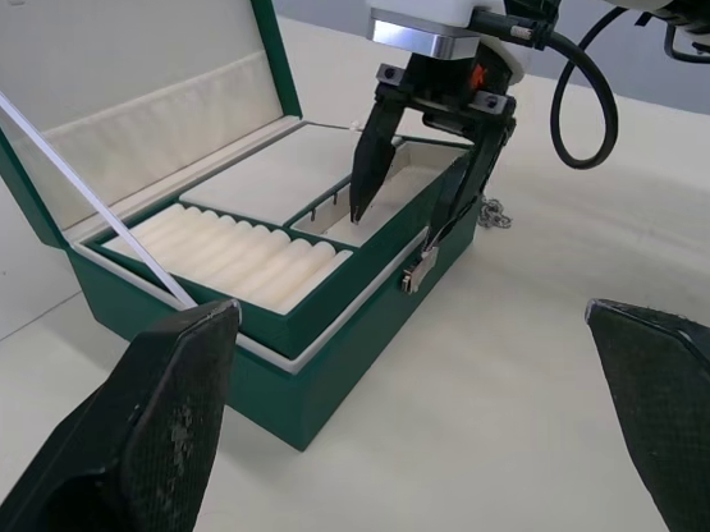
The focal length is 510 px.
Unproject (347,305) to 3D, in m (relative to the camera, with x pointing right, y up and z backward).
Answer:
(-0.004, -0.020, -0.254)

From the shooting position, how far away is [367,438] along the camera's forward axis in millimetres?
262

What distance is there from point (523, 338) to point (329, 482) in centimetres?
15.3

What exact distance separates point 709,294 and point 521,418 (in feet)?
0.629

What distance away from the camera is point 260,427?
26.7cm

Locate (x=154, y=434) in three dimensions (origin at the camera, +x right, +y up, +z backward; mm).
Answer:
(-25, -21, -63)

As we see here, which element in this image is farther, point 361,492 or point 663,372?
point 361,492

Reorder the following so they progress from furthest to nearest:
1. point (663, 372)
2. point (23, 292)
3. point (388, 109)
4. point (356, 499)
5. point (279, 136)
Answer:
point (279, 136), point (23, 292), point (388, 109), point (356, 499), point (663, 372)

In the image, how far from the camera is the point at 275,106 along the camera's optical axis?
1.401ft

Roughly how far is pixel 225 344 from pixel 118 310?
0.746 feet

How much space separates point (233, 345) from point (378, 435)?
18.3 cm

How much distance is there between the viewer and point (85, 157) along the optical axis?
309 millimetres

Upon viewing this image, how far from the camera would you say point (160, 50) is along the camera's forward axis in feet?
1.112

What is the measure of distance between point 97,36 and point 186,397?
310mm

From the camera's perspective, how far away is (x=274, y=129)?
40.9 centimetres

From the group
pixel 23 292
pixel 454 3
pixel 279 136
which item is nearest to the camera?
pixel 454 3

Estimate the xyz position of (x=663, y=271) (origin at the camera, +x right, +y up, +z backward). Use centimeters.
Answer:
(23.2, -0.4, -36.9)

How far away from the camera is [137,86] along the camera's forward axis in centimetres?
33.0

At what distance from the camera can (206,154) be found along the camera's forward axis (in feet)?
1.248

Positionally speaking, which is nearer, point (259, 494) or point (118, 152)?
point (259, 494)

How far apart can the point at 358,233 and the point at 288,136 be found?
13.3 cm

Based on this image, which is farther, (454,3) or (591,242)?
(591,242)

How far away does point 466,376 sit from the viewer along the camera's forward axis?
29.3cm
